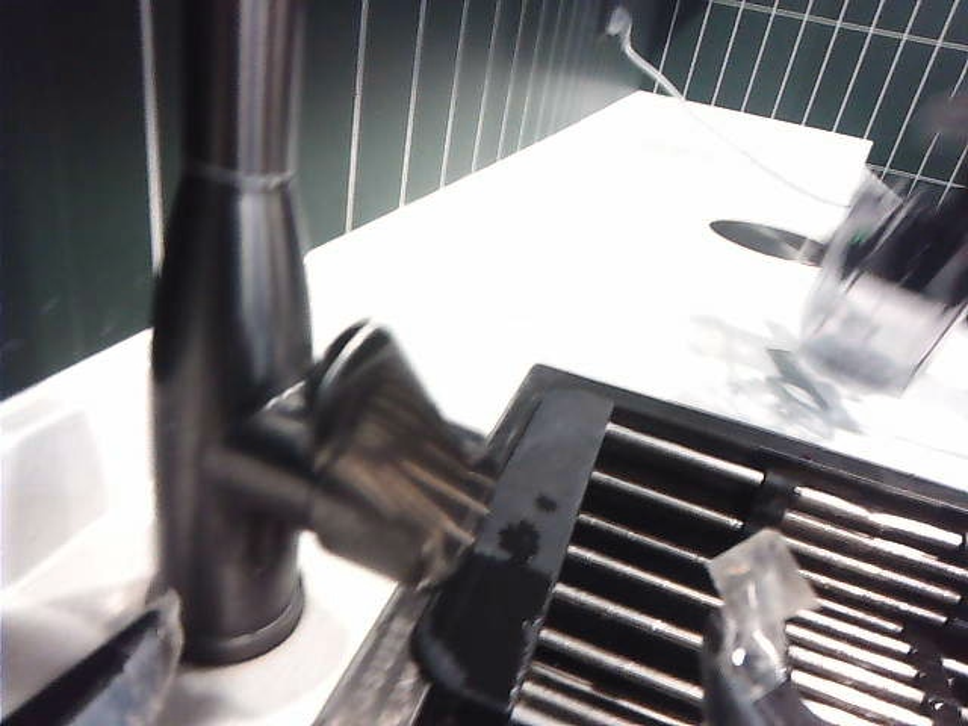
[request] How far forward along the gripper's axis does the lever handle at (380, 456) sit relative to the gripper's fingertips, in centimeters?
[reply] 2.4 cm along the approach axis.
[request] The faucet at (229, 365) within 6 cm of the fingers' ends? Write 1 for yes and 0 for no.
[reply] 0
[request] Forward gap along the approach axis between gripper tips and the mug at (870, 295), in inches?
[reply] Still 10.7 in.
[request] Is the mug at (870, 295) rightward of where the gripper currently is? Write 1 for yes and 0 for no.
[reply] 1
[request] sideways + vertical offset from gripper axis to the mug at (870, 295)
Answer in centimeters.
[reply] It's 20.3 cm to the right and 6.5 cm down in the gripper's frame.
